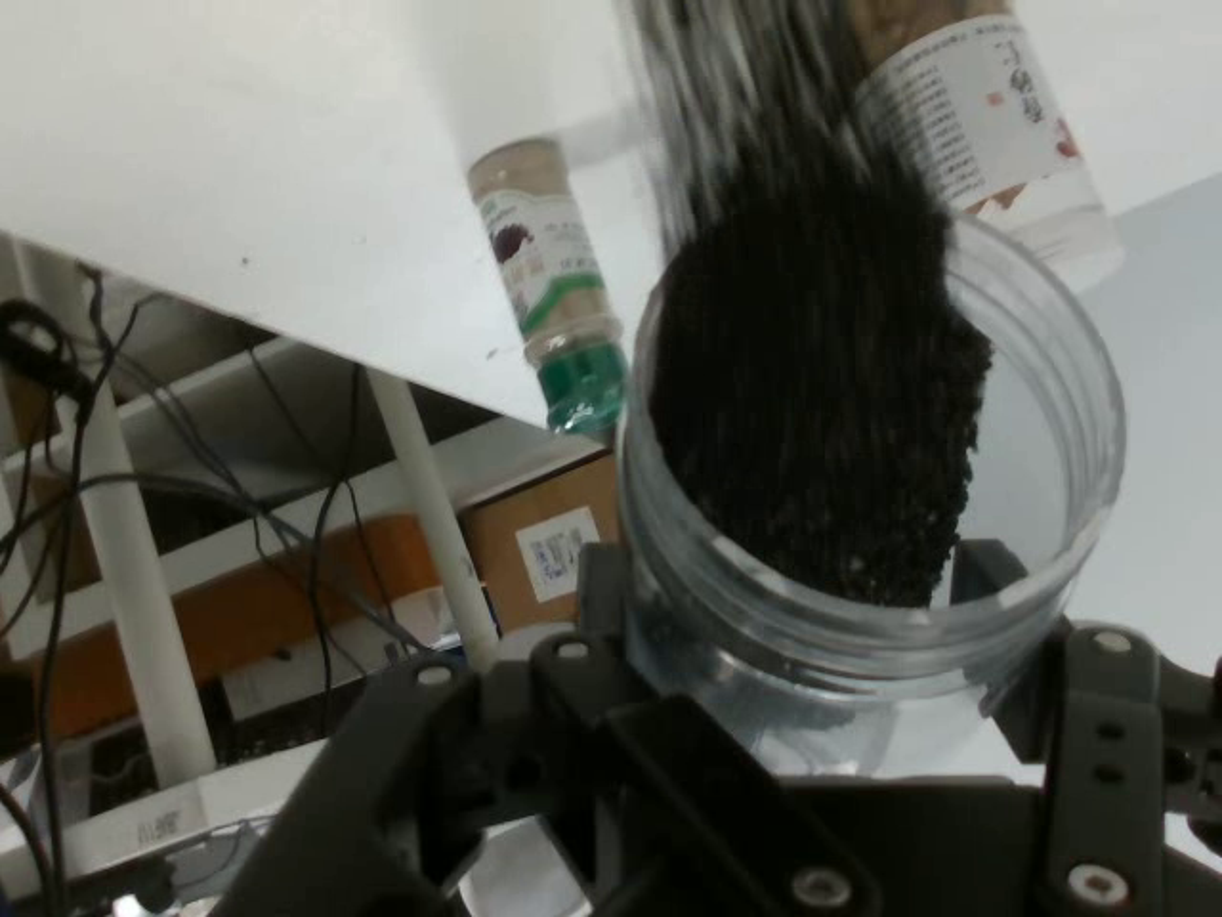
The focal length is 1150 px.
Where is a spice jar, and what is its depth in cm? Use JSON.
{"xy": [520, 182], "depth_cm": 41.9}
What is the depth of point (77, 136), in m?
0.33
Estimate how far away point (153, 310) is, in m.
1.47
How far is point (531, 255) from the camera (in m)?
0.42
